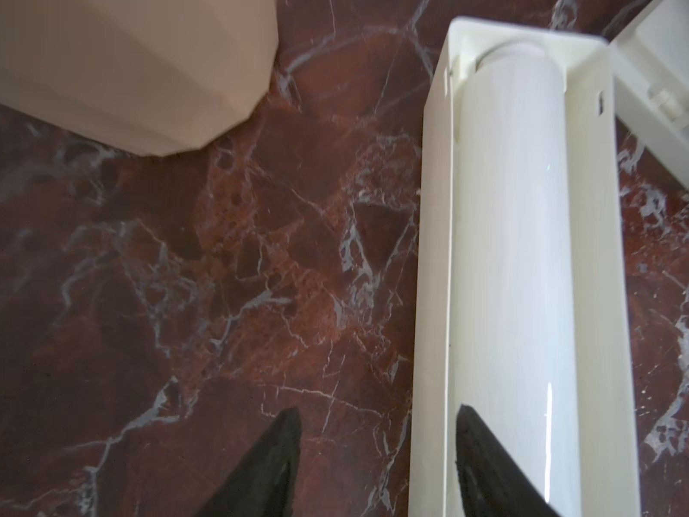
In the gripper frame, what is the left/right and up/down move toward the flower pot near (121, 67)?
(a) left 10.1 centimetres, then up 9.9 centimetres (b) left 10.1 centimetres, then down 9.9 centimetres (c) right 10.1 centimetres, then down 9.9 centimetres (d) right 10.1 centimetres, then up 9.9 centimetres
a
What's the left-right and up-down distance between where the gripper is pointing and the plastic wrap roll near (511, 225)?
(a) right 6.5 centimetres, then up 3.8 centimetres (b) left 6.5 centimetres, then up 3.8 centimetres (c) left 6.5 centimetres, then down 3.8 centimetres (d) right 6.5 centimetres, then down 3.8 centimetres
a
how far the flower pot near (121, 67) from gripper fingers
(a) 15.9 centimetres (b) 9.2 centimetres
a
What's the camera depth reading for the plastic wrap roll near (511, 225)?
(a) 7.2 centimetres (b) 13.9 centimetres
b
